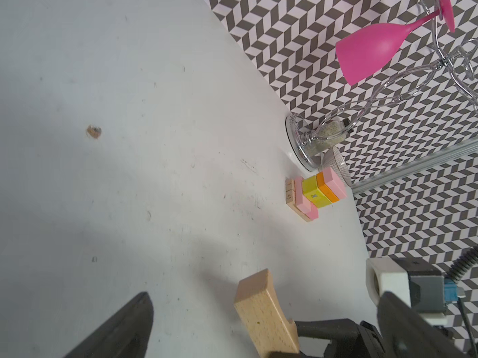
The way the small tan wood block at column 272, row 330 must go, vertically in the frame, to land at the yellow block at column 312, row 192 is up.
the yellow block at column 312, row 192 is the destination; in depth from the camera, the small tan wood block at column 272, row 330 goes farther
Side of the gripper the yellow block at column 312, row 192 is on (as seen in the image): right
